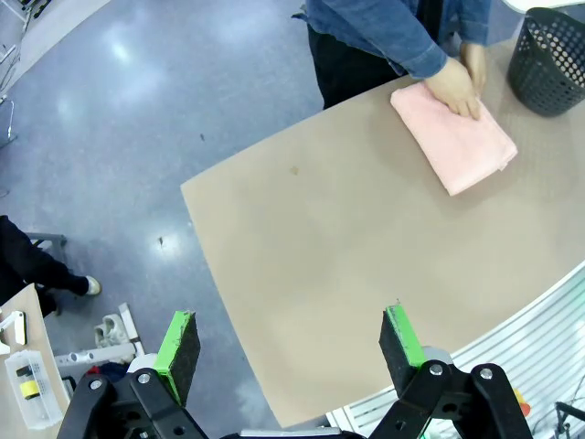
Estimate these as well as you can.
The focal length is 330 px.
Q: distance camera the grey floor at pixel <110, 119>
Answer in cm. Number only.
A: 192.5
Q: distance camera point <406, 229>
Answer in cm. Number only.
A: 65.0
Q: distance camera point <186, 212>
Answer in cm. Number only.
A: 168.6
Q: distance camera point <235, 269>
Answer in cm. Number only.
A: 69.0
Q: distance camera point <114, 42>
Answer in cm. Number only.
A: 211.1
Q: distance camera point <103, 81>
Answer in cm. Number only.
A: 202.3
